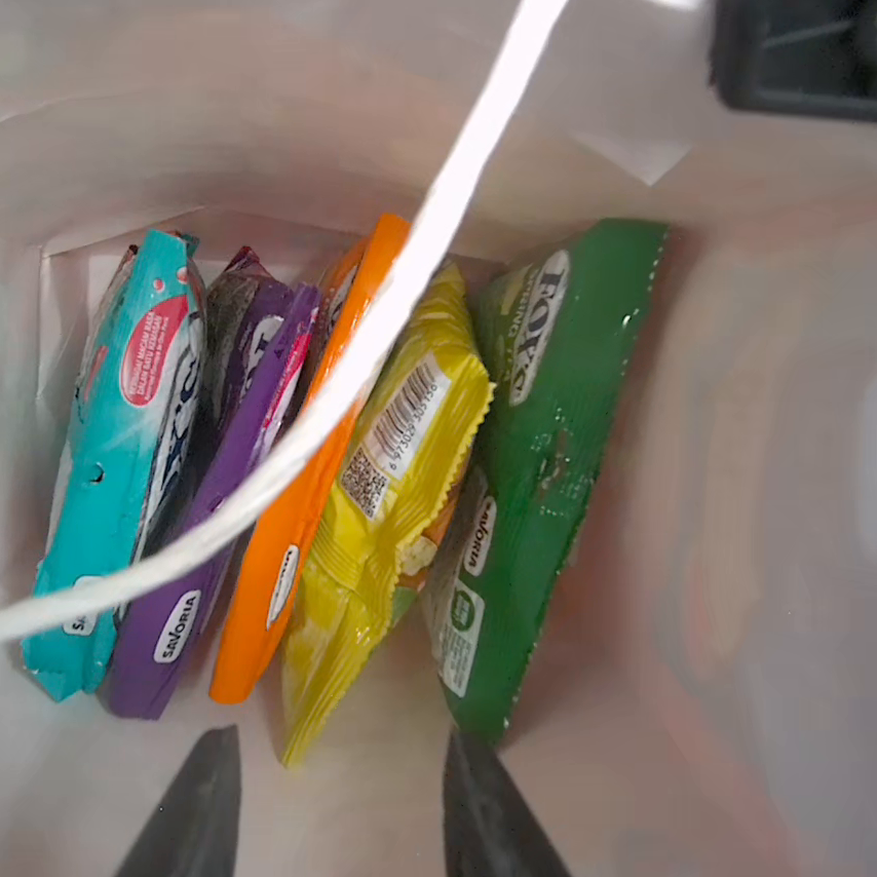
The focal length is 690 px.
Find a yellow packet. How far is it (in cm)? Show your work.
Location: (429, 393)
Edge pixels: (327, 496), (426, 534)
Size in pixels = √((426 − 327)² + (534 − 496)²) = 106 px
Physical size ≈ 3.3 cm
Distance from the camera = focal length × physical size ÷ size in pixels = 690 × 3.3 ÷ 106 = 21.5 cm
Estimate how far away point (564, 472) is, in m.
0.196
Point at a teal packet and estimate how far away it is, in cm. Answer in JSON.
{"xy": [136, 397], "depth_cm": 21.6}
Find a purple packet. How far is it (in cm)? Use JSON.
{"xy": [162, 624], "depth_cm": 22.3}
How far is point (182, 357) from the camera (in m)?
0.220
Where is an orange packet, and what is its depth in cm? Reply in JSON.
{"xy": [279, 543], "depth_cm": 21.2}
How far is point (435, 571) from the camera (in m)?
0.245
